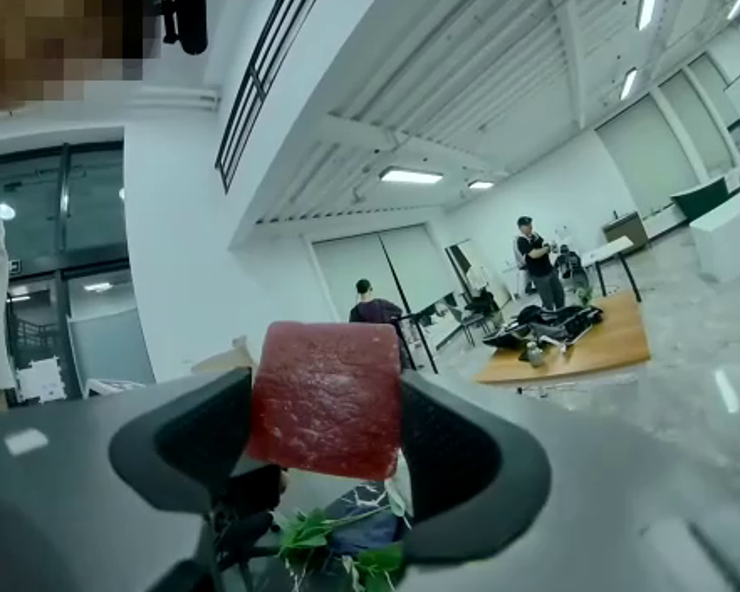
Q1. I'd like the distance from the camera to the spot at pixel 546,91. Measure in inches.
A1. 94.1 inches

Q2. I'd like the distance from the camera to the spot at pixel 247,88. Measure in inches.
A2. 74.5 inches

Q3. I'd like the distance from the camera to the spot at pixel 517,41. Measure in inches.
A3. 55.7 inches

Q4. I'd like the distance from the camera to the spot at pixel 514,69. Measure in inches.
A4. 71.4 inches

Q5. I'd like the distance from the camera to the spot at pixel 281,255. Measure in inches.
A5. 133.9 inches

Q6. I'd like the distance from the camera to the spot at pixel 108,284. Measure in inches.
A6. 83.3 inches

